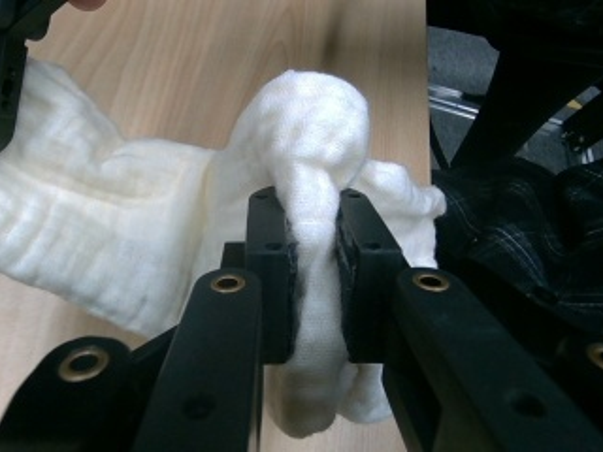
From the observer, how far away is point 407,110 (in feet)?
1.003

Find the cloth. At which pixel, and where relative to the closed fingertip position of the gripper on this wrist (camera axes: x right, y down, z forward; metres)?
[110, 234], offset (-0.068, 0.001, 0.024)

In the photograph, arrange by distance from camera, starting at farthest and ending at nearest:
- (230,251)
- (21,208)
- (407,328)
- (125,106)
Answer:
(125,106) > (21,208) > (230,251) > (407,328)

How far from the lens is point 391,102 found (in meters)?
0.305

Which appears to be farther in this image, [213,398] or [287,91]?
[287,91]

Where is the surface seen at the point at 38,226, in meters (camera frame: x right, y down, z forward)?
(-0.085, 0.000, 0.126)

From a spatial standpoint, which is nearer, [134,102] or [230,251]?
[230,251]

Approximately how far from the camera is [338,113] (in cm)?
10.6

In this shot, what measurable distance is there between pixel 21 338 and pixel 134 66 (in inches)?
7.18

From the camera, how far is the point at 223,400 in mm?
49

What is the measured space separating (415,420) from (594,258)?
30.5 cm

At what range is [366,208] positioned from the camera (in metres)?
0.099

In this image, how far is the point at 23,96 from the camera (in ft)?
0.426

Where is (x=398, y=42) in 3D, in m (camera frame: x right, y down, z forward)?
(0.079, -0.150, 0.339)

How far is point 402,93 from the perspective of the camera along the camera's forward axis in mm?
312

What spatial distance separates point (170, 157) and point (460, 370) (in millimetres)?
124

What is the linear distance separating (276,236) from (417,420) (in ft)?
0.139

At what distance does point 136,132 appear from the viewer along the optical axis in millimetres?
246
